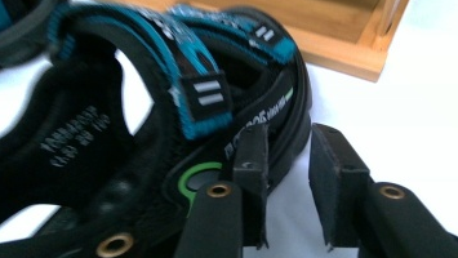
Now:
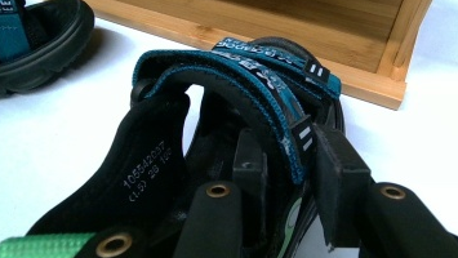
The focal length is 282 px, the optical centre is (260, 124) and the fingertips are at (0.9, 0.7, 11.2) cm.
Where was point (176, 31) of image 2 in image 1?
[153, 6]
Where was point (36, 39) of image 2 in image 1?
[16, 11]
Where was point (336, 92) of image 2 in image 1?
[285, 57]
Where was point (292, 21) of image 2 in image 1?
out of view
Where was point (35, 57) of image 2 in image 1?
[16, 30]
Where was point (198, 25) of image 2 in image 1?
out of view
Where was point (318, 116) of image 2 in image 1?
[259, 81]
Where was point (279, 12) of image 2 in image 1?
out of view
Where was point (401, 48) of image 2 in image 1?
[384, 14]
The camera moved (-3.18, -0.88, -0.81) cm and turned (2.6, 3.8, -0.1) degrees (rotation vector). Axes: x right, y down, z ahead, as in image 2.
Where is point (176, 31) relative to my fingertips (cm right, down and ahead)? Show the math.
Same point in image 1: (153, 6)
Lens distortion: small
Corrected for the turn = (153, 6) rotated by (-2.6, -3.8, 0.1) degrees = (133, 18)
Parallax in x = 133 - 176 = -43 px
Pixels from centre = 133 - 260 = -127 px
Depth = (focal length * move right - pixels from centre * move ahead) / parallax = (282 * (-3.18) - (-127) * (-0.81)) / (-43) = (-896.76 - 102.87) / (-43) = -999.63 / (-43) = 23.2 cm
Right of the camera = (x - centre x) * depth / focal length = (176 - 260) * 23.2 / 282 = -6.9 cm
Down from the camera = (y - centre y) * depth / focal length = (31 - 124) * 23.2 / 282 = -7.7 cm
From the fingertips = (right, down, depth) - fingertips = (-6.9, -7.7, 23.2) - (0.9, 0.7, 11.2) = (-7.8, -8.4, 12.0) cm
Between the fingers? no
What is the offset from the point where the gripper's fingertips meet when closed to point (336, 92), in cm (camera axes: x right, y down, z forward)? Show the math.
Same point in image 1: (285, 57)
Lens distortion: small
Corrected for the turn = (285, 57) rotated by (-2.6, -3.8, 0.1) degrees = (266, 71)
Parallax in x = 266 - 336 = -70 px
Pixels from centre = 266 - 260 = 6 px
Depth = (focal length * move right - pixels from centre * move ahead) / parallax = (282 * (-3.18) - 6 * (-0.81)) / (-70) = (-896.76 - (-4.86)) / (-70) = -891.9 / (-70) = 12.7 cm
Right of the camera = (x - centre x) * depth / focal length = (336 - 260) * 12.7 / 282 = 3.4 cm
Down from the camera = (y - centre y) * depth / focal length = (92 - 124) * 12.7 / 282 = -1.4 cm
From the fingertips = (right, down, depth) - fingertips = (3.4, -1.4, 12.7) - (0.9, 0.7, 11.2) = (2.5, -2.1, 1.5) cm
Between the fingers? no
